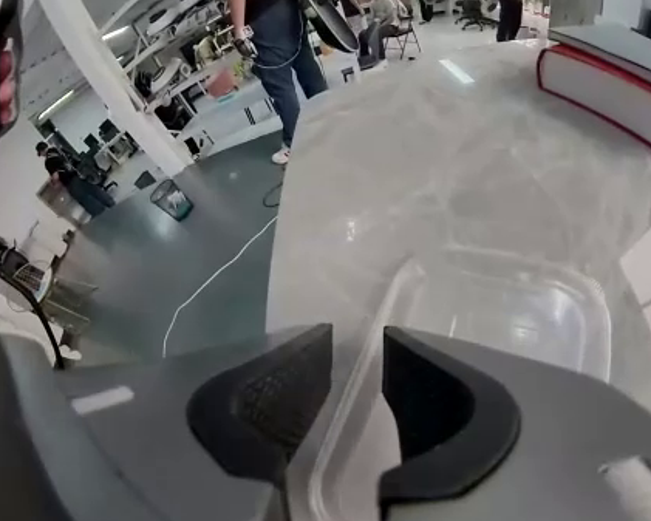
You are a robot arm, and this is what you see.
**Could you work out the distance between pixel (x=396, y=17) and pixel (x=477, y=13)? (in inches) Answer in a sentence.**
My estimate is 86.3 inches.

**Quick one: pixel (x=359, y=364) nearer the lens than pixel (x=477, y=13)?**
Yes.

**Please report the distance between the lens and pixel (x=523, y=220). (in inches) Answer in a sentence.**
Its depth is about 4.4 inches.

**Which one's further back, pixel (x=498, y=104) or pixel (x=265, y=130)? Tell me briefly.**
Pixel (x=265, y=130), by depth.

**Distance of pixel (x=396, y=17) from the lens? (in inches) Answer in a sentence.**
That's 79.3 inches.

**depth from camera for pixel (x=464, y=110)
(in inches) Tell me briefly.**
Maybe 6.9 inches.

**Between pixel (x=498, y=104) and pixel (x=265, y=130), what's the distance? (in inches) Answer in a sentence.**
I get 100.0 inches.

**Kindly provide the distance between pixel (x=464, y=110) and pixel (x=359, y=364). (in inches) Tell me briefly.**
Somewhere around 9.5 inches.

